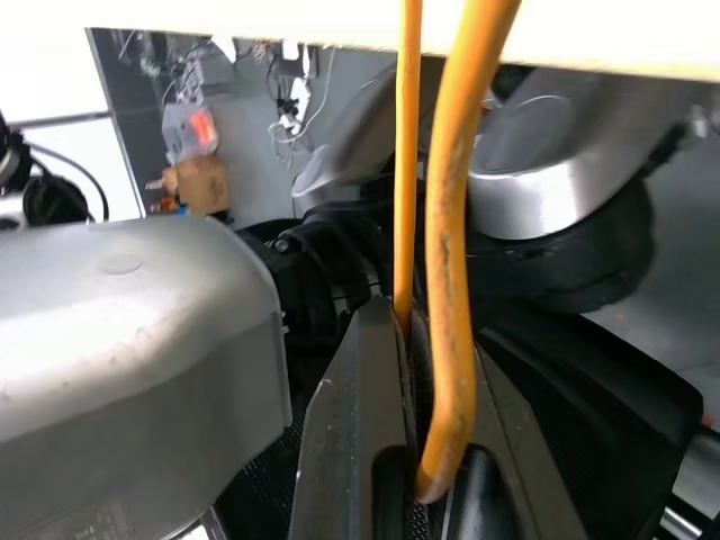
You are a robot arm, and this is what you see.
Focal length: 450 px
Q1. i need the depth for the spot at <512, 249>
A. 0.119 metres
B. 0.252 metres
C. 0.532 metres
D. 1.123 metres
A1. B. 0.252 metres

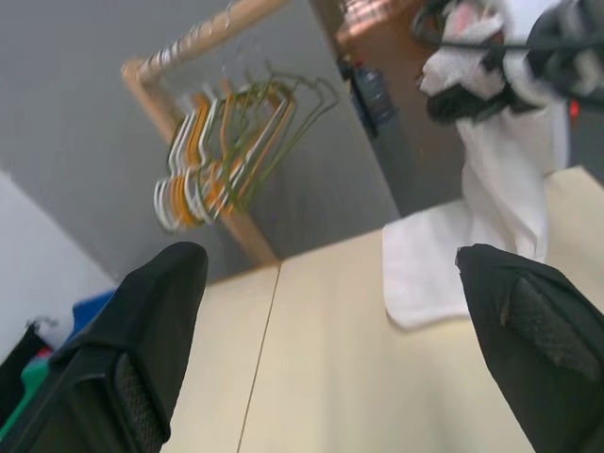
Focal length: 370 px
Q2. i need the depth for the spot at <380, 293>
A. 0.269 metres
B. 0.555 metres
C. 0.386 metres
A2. C. 0.386 metres

